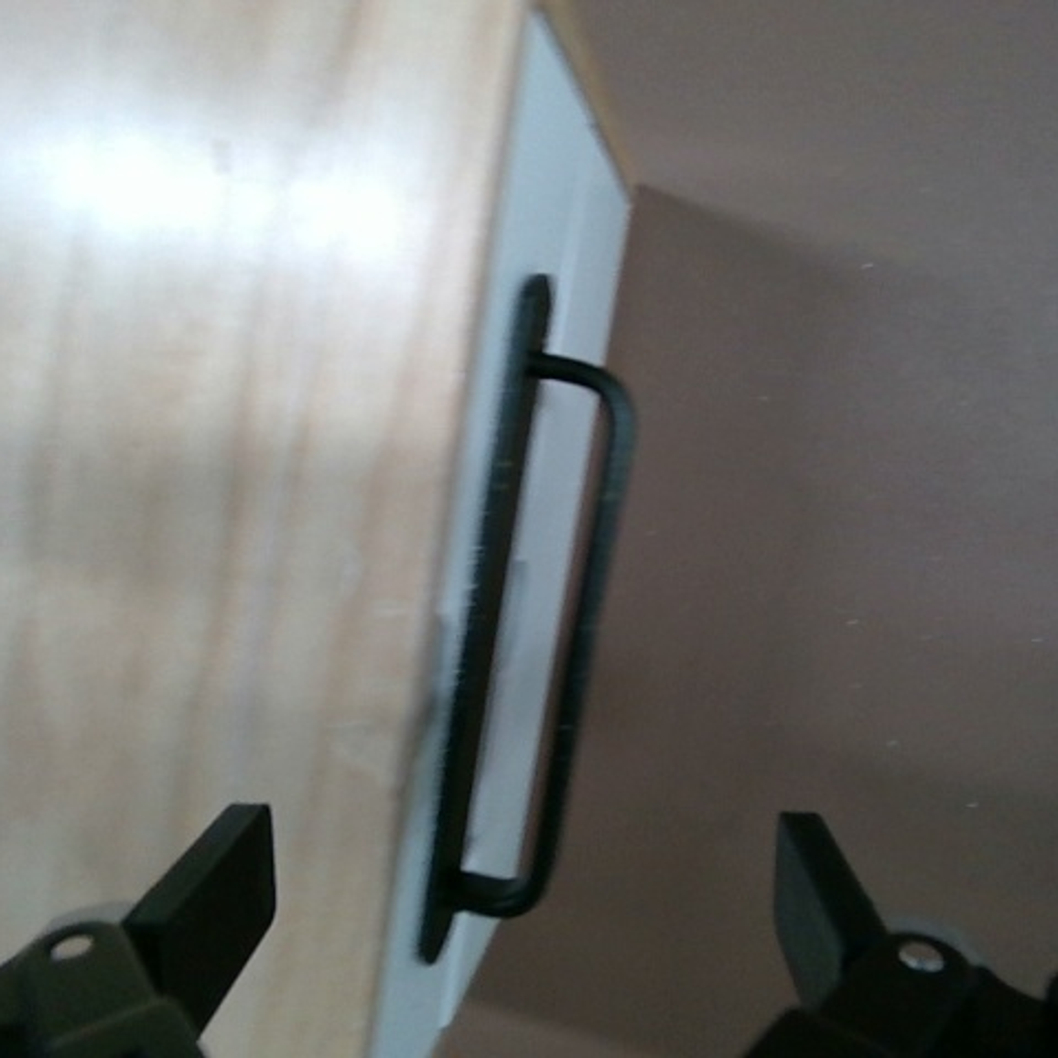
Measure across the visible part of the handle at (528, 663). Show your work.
Physical span ~ 15.3 cm
Edge pixels: (489, 915), (576, 362)
Span in pixels = sqrt((576 - 489)**2 + (915 - 362)**2) = 560 px
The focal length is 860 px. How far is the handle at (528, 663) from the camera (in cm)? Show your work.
Distance from the camera = focal length * physical span / span in pixels = 860 * 15.3 / 560 = 23.5 cm
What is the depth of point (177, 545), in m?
0.199
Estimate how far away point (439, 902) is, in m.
0.223
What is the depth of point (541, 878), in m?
0.246
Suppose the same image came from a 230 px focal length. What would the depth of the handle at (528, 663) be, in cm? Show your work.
Distance from the camera = focal length * physical span / span in pixels = 230 * 15.3 / 560 = 6.3 cm
